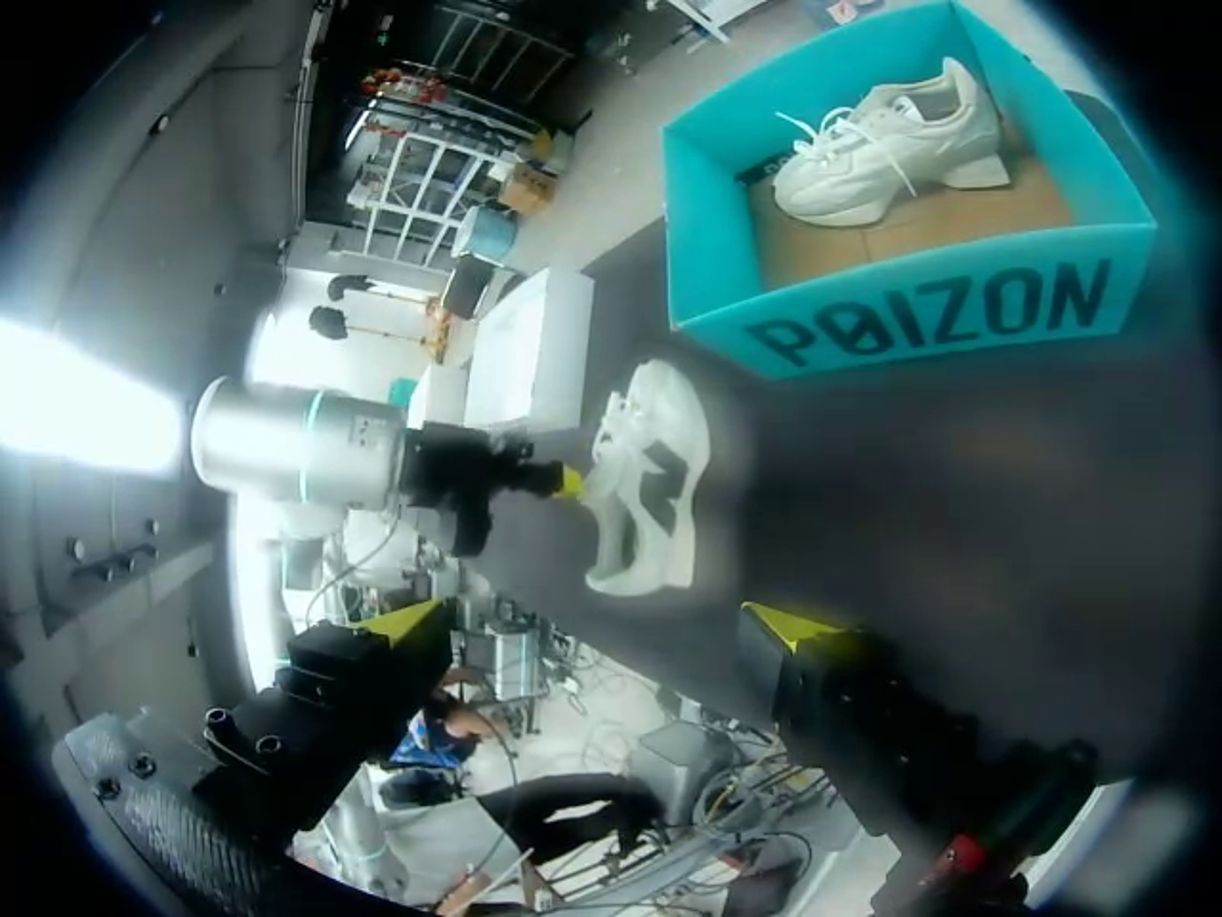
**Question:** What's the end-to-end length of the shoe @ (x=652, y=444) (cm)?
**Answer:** Roughly 28.3 cm.

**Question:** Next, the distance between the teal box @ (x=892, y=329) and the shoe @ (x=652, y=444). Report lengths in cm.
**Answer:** Just about 28.8 cm.

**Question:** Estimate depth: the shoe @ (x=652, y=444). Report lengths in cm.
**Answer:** 45.9 cm, roughly.

